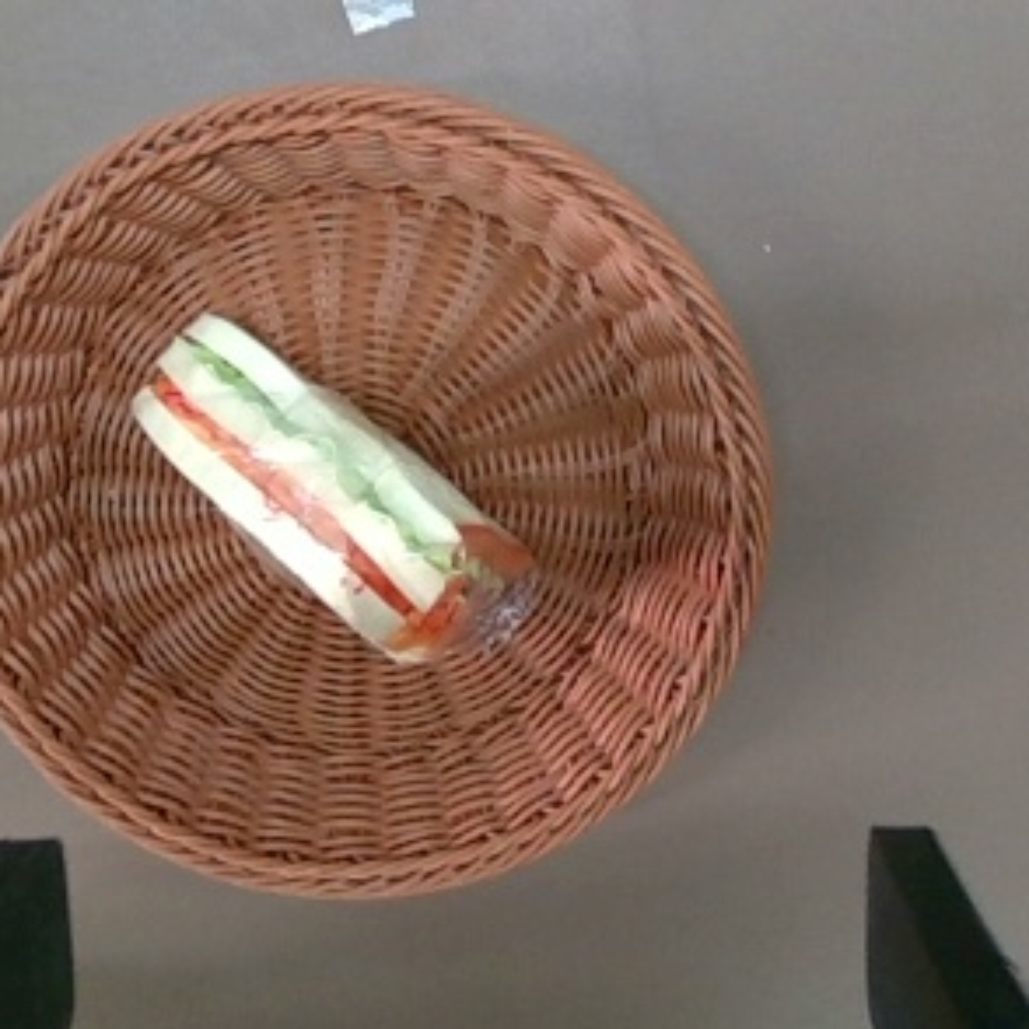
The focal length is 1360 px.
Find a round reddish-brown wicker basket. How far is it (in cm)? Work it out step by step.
Location: (453, 267)
Edges: (344, 89), (344, 894)
Span in the image = 894 - 89 = 805 px
Actual span ≈ 28.9 cm
Distance = focal length * actual span / span in the image = 1360 * 28.9 / 805 = 48.8 cm
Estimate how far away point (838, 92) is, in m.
0.514
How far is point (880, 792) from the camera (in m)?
0.563
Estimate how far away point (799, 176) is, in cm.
51.8
